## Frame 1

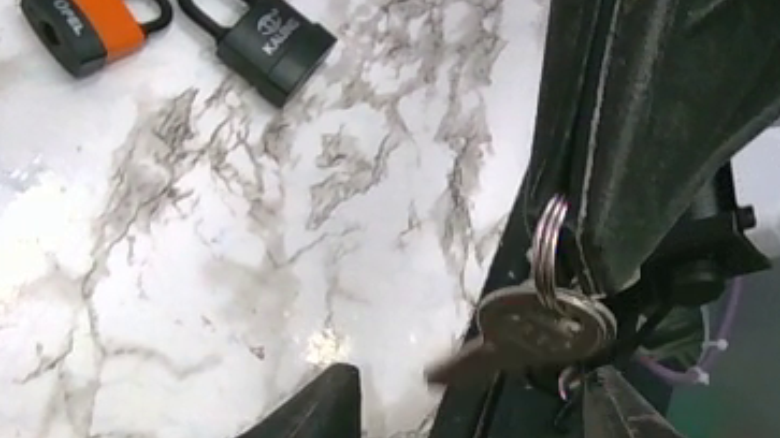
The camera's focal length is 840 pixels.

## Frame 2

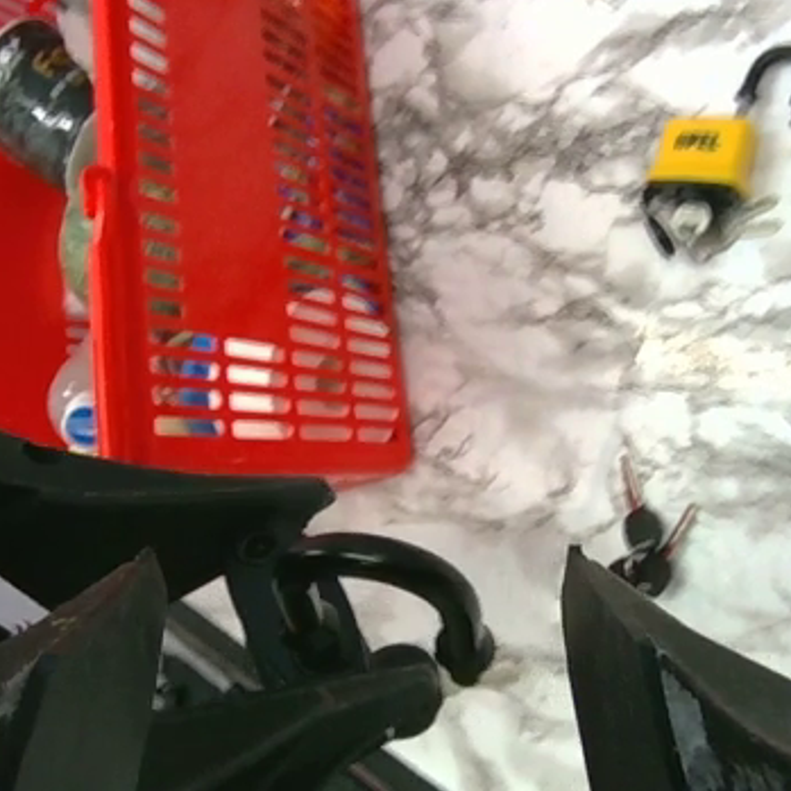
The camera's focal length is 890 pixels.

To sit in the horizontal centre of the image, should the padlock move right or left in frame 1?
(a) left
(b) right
b

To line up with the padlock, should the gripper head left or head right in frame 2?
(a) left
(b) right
b

